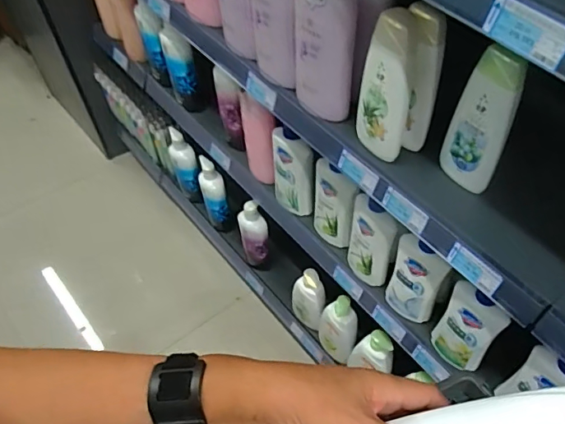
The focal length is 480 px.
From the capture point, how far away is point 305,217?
1.08 meters

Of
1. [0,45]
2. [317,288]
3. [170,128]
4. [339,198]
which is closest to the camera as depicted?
[339,198]

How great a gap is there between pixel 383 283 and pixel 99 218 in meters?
1.74

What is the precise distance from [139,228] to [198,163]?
0.95 meters

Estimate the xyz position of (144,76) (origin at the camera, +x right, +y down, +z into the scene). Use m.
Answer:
(-0.376, -0.375, 1.449)

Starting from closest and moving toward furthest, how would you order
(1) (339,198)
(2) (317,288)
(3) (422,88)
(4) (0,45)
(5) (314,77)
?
(3) (422,88)
(5) (314,77)
(1) (339,198)
(2) (317,288)
(4) (0,45)

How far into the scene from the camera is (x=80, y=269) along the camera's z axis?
97.13 inches

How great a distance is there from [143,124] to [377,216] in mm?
961

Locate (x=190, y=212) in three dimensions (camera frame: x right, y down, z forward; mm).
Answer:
(-282, 5, 1585)

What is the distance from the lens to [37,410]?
0.34 m

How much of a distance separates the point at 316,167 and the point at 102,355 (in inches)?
24.70

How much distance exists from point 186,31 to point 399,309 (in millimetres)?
731

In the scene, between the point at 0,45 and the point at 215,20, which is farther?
the point at 0,45

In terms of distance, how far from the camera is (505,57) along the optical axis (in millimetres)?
553

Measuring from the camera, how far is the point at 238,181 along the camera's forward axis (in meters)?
1.25

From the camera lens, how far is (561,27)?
386 mm

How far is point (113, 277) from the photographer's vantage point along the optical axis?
2.39 meters

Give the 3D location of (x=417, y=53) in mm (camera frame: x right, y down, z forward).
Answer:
(177, -206, 619)

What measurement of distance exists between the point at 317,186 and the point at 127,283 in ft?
5.45

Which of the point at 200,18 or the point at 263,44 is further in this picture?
the point at 200,18

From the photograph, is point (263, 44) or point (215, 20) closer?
point (263, 44)

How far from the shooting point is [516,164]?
73.9cm

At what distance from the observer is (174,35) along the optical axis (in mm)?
1153
